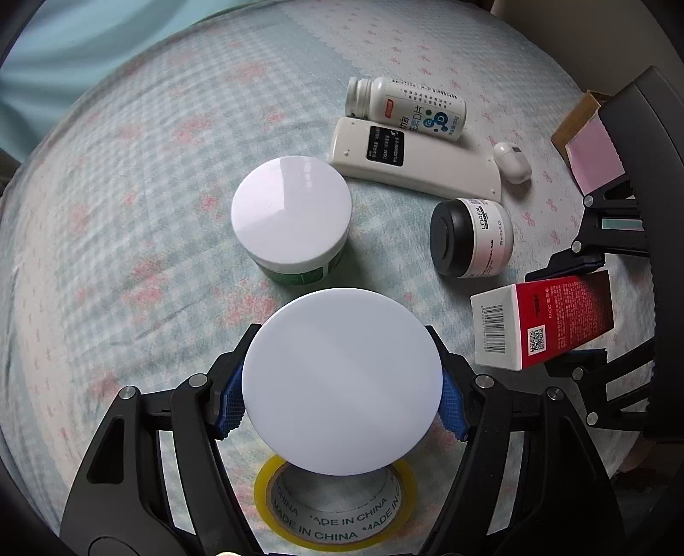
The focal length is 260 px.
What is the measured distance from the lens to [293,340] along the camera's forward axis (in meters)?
0.082

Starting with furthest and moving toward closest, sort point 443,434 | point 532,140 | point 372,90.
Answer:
point 532,140, point 372,90, point 443,434

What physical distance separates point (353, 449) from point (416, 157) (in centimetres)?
20.1

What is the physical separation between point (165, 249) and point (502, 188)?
0.306 meters

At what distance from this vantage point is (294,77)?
0.780 feet

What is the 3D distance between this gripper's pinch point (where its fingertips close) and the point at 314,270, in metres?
0.039

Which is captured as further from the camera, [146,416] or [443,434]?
[443,434]

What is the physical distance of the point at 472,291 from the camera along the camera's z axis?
184mm

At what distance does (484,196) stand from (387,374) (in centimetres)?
18.2

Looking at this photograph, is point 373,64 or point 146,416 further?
point 373,64

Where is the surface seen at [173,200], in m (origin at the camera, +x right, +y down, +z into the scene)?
(-0.145, -0.053, 0.190)

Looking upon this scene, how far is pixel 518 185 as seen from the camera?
21.8 cm

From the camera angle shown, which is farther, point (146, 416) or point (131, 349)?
point (131, 349)

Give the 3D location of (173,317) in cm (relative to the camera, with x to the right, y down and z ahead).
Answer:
(-12.6, 4.1, 16.5)

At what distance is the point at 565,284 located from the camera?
104mm

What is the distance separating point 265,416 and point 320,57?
0.352 m

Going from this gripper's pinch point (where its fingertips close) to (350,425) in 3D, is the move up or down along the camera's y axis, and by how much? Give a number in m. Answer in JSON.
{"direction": "down", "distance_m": 0.017}

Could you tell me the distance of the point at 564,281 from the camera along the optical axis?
0.104 m

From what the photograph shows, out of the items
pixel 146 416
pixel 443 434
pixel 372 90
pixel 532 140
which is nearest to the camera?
pixel 146 416

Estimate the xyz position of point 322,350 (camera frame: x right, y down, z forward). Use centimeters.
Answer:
(-0.6, 2.8, 8.1)

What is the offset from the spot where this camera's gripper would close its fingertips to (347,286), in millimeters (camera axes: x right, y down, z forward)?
(4, -18, 50)

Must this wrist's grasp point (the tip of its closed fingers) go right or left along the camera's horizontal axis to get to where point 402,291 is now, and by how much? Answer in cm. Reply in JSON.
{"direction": "right", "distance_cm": 4.3}

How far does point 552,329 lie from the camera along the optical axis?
0.096 m

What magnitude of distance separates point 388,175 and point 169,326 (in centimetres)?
20.5

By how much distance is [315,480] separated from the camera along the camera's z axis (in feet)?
0.447

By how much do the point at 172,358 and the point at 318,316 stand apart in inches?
5.81

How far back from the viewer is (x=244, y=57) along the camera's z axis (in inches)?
9.93
